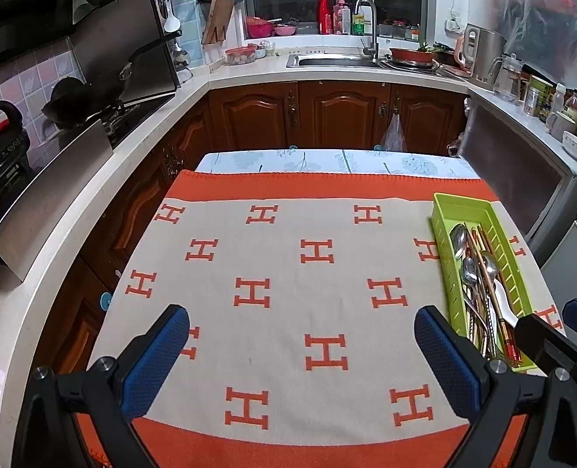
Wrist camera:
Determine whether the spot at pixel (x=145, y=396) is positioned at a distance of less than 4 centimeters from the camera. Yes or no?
No
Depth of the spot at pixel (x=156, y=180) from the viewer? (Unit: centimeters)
About 62.5 centimeters
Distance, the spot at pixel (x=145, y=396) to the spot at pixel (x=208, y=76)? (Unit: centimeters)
About 118.8 centimeters
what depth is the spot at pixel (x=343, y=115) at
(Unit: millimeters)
About 1001 millimeters
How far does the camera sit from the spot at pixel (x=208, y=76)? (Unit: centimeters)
About 96.4 centimeters
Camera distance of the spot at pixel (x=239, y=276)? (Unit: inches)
About 14.4 inches
